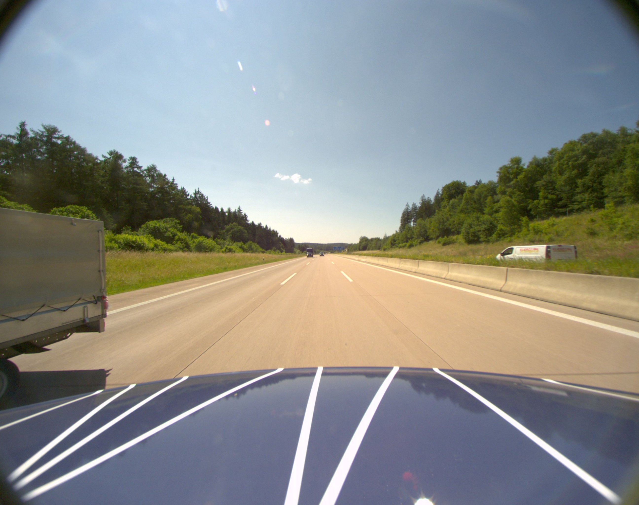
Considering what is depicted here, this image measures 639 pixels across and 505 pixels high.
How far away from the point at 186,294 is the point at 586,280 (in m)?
13.0

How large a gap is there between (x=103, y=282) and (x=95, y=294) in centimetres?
19

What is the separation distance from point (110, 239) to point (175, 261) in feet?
66.8

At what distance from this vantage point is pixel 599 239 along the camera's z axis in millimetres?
27358

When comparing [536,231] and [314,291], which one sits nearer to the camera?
[314,291]

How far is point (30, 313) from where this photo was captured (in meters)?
2.49

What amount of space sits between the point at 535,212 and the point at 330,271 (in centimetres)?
5364

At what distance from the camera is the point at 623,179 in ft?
113

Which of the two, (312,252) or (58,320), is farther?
(312,252)

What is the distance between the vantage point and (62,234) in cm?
281

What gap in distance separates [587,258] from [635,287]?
36.6ft

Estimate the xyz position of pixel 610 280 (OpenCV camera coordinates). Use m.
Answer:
(6.60, 0.58, 5.11)

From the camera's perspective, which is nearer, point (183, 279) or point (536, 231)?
point (183, 279)

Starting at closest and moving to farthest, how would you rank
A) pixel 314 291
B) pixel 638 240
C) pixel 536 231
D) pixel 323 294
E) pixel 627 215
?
pixel 323 294 → pixel 314 291 → pixel 638 240 → pixel 627 215 → pixel 536 231

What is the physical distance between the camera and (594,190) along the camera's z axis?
129 ft

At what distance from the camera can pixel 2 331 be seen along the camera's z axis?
7.49ft

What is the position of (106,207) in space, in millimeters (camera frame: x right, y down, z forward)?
(-50947, -11421, 53349)

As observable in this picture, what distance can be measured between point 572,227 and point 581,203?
13.7m

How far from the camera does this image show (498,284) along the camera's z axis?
7.92 metres

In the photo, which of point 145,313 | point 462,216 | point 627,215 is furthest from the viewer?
point 462,216

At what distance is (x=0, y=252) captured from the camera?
230 centimetres

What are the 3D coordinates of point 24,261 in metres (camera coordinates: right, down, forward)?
(-3.27, 0.07, 2.48)

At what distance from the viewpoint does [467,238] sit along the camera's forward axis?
54.3 meters
